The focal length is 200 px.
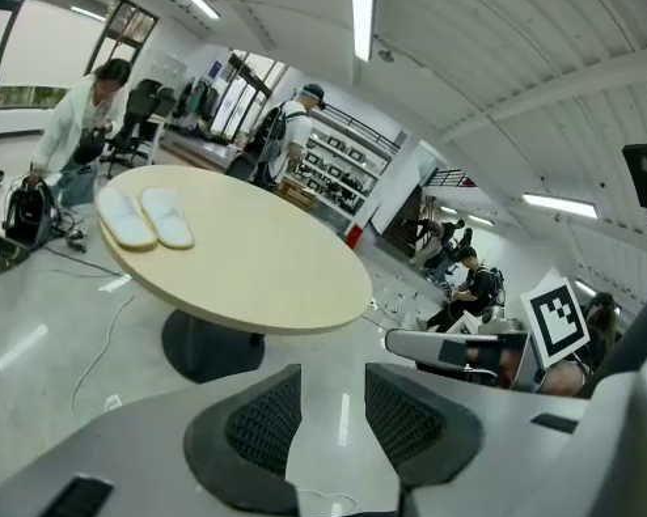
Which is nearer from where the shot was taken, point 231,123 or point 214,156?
point 214,156

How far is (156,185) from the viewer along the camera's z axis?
51.7cm

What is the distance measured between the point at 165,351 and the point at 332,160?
11.262 feet

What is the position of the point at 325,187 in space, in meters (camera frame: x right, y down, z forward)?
(0.030, -1.302, 3.556)

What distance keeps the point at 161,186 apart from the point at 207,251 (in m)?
0.367

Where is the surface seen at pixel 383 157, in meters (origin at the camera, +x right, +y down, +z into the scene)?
(1.048, -1.821, 3.277)

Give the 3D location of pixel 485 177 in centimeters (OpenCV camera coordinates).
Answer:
(327.3, -171.1, 321.4)

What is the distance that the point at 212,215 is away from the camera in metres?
0.558

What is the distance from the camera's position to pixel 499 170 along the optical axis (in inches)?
106.19

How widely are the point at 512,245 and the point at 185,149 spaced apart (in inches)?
316.32

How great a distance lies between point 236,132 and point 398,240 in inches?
284.82

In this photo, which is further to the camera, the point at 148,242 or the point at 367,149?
the point at 367,149

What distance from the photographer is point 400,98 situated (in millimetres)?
2894

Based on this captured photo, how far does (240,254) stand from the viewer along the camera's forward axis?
468 mm

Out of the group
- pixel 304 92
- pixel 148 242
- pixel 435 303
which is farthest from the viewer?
pixel 435 303

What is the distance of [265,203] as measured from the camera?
3.069ft

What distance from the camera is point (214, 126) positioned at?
5.644 meters

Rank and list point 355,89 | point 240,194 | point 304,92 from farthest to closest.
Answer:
point 355,89
point 304,92
point 240,194

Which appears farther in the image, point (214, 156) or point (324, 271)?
point (214, 156)

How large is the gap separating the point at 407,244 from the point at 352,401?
6023 mm

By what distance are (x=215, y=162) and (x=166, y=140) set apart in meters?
1.633

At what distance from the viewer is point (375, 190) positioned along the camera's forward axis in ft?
11.016

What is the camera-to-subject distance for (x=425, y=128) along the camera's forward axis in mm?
3152
